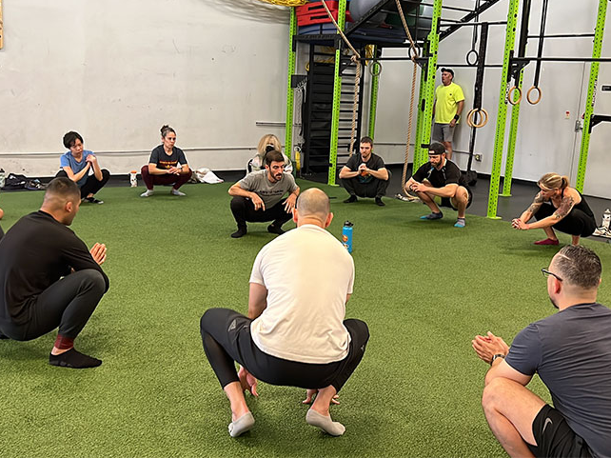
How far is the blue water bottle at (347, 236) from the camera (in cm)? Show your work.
Endpoints: (350, 221), (348, 252)
Real span ~ 27.7 cm
Apparent span = sqrt((350 - 348)**2 + (252 - 221)**2) = 31 px
Focal length ~ 610 px
Depth = focal length * real span / apparent span = 610 * 27.7 / 31 = 545.1 cm
